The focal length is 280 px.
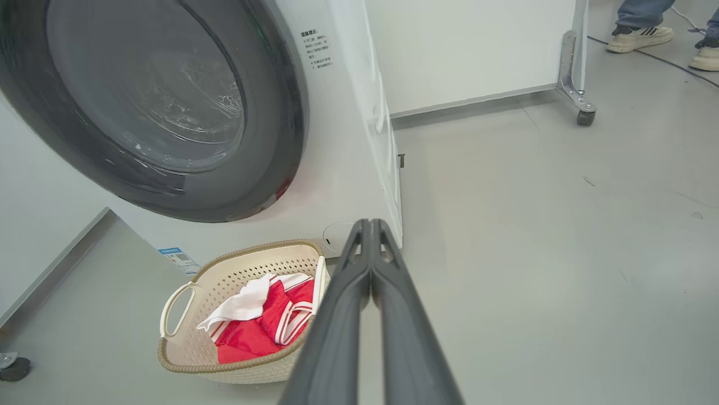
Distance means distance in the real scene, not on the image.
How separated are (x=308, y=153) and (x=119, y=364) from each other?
658 millimetres

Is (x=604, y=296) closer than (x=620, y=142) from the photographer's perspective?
Yes

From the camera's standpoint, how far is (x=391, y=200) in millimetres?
532

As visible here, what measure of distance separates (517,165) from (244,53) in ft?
2.282

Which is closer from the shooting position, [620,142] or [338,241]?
[338,241]

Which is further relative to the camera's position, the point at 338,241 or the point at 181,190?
the point at 338,241

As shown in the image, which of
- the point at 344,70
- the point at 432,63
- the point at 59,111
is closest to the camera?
the point at 344,70

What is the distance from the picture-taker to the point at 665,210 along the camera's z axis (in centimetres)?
51.6

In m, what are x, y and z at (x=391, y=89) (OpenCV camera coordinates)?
(0.113, -0.369, 0.904)

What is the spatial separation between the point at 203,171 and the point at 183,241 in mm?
227

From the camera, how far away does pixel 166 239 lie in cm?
60.8

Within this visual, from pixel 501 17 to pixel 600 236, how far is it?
607 millimetres

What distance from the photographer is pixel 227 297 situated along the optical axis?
1.888 ft

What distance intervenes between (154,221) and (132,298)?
35.4 cm

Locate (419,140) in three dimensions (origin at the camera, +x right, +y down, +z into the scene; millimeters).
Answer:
(213, -205, 935)

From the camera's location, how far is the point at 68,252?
927 millimetres

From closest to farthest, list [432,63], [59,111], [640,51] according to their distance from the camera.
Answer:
[59,111] < [432,63] < [640,51]

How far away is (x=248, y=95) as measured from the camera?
36.1 cm

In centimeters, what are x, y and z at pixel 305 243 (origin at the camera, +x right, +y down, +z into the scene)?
(-9.6, 7.8, 51.3)

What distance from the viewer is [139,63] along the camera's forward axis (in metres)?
0.398

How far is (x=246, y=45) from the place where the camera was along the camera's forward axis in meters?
0.316

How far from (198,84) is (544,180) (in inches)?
29.52

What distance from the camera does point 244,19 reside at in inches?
11.66
